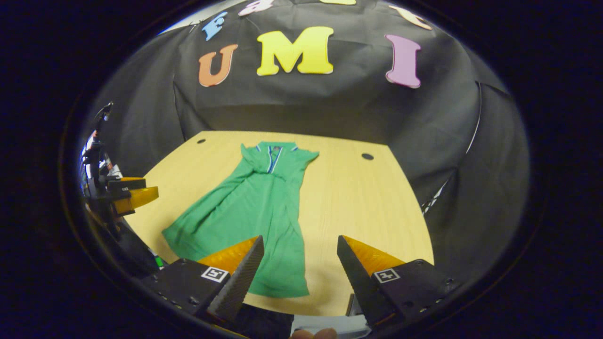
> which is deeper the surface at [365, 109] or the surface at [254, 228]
The surface at [365, 109] lies farther out.
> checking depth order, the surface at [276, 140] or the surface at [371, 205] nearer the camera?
the surface at [371, 205]
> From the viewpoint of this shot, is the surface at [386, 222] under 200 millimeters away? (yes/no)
No
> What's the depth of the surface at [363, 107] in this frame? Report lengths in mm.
518 millimeters from the camera.
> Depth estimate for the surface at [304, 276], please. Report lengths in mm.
The depth is 218 millimeters.
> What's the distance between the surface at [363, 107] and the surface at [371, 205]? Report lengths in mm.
About 454 millimeters apart.
